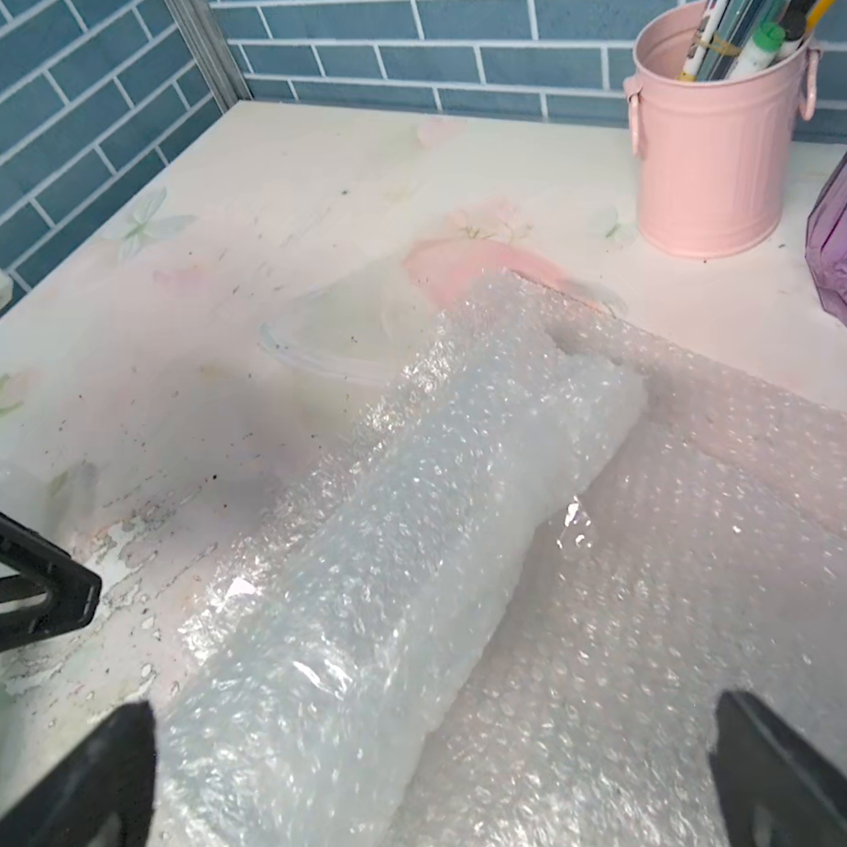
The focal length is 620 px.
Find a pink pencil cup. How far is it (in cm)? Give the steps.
Position in the image: (712, 134)
Opposite edges: (628, 109), (786, 159)
Size in pixels = √((786 − 628)² + (159 − 109)²) = 166 px
True size ≈ 9.6 cm
Distance from the camera = focal length × true size ÷ size in pixels = 620 × 9.6 ÷ 166 = 35.9 cm
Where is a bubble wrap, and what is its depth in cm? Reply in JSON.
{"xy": [302, 722], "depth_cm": 21.7}
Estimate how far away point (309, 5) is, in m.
0.663
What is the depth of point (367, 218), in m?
0.552
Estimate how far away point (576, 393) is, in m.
0.285
